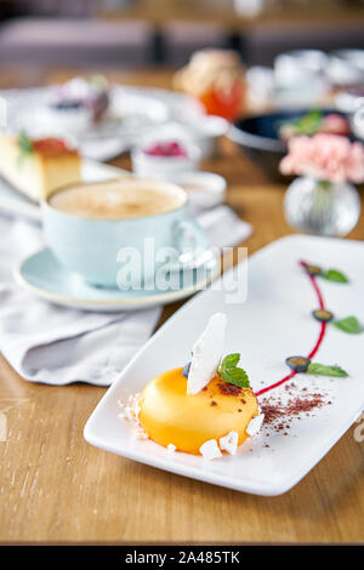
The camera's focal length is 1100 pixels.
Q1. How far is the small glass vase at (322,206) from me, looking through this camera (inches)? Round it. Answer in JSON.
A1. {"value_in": 39}

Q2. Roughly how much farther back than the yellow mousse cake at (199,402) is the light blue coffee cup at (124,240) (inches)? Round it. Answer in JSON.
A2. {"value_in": 6}

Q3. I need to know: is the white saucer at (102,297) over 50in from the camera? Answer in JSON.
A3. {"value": false}

